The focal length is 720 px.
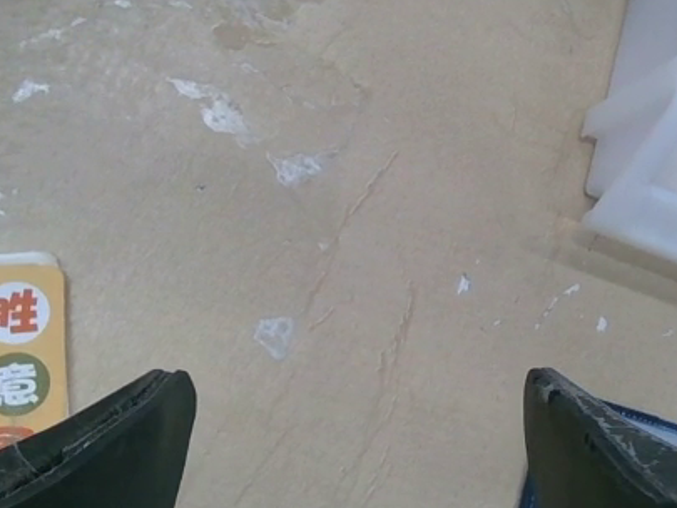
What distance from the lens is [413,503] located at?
0.29m

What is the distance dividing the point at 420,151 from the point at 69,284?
0.15m

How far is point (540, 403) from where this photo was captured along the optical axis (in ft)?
0.43

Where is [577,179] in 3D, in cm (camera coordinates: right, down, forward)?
(11.4, -3.5, 33.4)

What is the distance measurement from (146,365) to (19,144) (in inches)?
3.79

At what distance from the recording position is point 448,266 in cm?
31.2

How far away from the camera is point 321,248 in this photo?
0.30 meters

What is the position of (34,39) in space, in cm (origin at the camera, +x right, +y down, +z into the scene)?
(-11.7, -8.3, 28.8)

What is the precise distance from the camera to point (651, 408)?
0.33m

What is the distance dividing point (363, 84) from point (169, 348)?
139 millimetres

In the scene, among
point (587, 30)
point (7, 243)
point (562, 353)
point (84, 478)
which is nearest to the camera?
point (84, 478)

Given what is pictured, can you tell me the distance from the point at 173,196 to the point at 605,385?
8.20 inches

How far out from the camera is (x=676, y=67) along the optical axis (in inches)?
10.47

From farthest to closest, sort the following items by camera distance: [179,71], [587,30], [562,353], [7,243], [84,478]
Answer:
[587,30] → [562,353] → [179,71] → [7,243] → [84,478]

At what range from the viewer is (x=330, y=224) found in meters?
0.30

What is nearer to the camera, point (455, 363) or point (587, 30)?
point (455, 363)

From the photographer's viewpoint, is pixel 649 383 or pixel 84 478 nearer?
pixel 84 478

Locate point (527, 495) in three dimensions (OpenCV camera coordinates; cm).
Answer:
(8.2, 10.4, 30.3)

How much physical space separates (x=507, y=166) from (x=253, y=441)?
0.17 m

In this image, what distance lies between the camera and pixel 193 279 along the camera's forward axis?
287 mm

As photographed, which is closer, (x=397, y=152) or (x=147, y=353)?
(x=147, y=353)

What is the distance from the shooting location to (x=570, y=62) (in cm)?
34.3

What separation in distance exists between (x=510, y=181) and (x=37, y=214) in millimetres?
198
